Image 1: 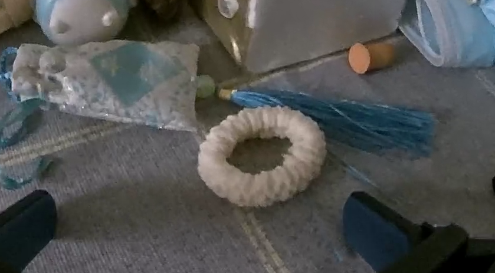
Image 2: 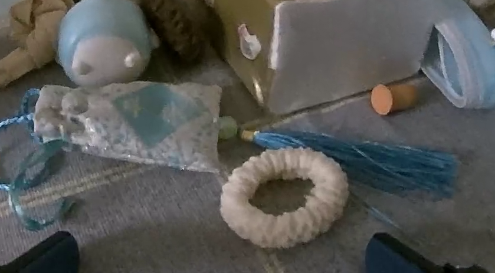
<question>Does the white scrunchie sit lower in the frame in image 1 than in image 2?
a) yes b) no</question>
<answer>b)</answer>
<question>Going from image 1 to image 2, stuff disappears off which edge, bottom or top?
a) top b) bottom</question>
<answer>b)</answer>
